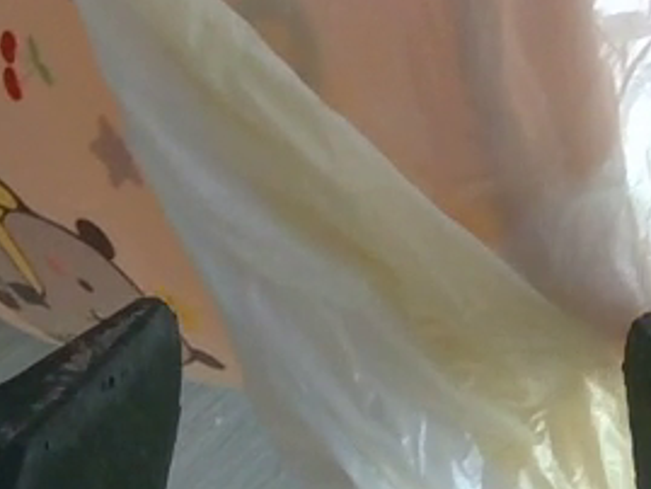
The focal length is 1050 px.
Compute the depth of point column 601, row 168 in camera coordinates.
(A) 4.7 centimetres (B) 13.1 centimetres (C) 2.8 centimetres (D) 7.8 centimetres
B
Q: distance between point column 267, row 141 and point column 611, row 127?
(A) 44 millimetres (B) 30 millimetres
A
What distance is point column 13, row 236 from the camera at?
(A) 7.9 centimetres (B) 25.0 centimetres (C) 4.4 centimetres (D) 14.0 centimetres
B
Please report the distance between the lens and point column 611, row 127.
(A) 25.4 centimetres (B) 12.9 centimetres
B
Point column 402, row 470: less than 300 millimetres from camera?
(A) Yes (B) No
A
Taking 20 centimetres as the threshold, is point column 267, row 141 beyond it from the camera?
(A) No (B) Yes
A
